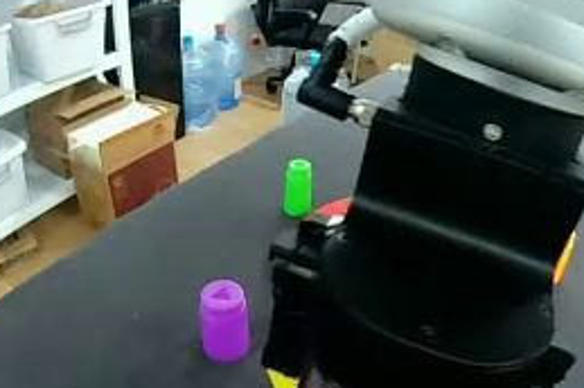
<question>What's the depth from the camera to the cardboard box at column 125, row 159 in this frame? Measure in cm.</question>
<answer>Approximately 150.8 centimetres.</answer>
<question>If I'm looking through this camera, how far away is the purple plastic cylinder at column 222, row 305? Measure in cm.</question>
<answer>Approximately 31.8 centimetres.</answer>
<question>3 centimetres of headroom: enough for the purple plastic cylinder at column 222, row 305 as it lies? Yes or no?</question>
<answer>No.</answer>
